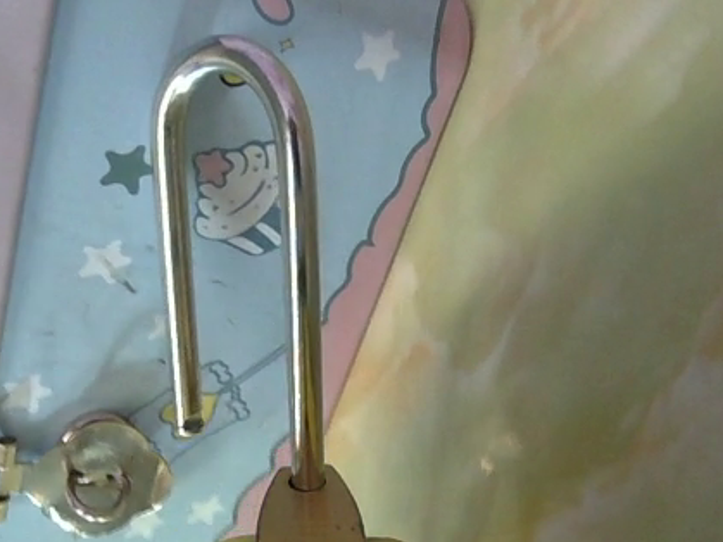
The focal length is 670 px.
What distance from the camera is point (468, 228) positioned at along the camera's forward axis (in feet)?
0.33

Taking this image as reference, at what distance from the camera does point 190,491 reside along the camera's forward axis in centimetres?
11.3

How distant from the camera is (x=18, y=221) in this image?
8.7cm

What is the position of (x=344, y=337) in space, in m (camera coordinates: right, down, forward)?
(-0.003, 0.012, 0.118)

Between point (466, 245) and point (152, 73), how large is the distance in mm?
50

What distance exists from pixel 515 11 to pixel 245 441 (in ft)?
0.26

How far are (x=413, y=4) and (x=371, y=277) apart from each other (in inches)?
1.67

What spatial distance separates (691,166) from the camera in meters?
0.07

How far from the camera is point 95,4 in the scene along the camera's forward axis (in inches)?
3.15

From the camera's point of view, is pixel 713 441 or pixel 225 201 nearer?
pixel 713 441

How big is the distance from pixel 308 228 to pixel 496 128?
36 millimetres

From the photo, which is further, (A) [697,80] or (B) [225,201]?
(B) [225,201]

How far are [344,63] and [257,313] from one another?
0.04m

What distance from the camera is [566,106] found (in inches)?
3.52

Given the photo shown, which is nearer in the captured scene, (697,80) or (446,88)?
(697,80)

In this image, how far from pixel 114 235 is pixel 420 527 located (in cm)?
6.4

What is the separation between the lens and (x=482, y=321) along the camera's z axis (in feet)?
0.32

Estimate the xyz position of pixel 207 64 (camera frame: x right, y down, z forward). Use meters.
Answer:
(-0.018, -0.025, 0.081)

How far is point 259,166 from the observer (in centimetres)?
9.8

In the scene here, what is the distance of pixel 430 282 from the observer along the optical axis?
4.23 inches

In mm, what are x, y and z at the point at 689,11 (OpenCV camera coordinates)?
(35, -28, 77)
